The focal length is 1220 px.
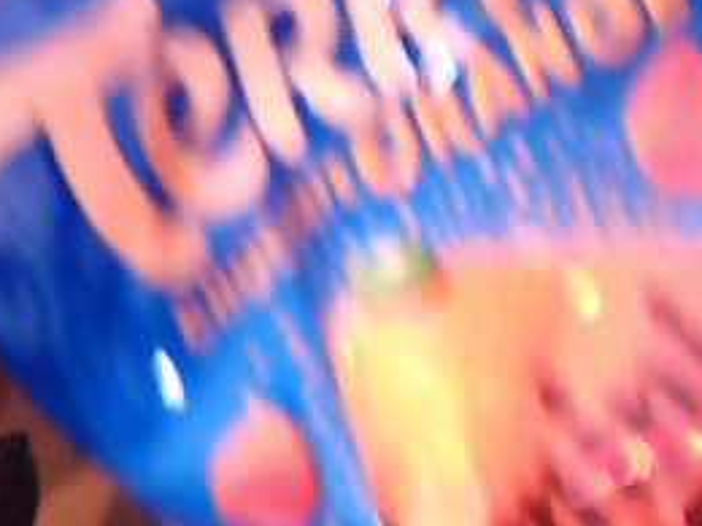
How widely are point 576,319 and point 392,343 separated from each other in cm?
2.2

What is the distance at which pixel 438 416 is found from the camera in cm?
12.4

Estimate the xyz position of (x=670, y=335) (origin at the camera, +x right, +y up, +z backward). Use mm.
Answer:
(35, -8, -135)

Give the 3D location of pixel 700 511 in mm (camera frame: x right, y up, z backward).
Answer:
(37, -26, -131)

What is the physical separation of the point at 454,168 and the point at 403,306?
16 millimetres

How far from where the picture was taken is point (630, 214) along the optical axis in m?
0.136

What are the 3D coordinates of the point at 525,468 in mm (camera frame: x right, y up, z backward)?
(18, -21, -126)

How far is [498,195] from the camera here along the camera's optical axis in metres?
0.131

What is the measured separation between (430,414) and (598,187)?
0.033 metres

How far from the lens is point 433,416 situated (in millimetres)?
124

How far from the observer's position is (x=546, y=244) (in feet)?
0.436

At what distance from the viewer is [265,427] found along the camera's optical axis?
120 millimetres

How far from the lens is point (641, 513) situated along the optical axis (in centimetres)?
12.9

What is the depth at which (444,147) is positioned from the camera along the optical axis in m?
0.128

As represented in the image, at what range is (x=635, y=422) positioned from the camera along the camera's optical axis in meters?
0.131
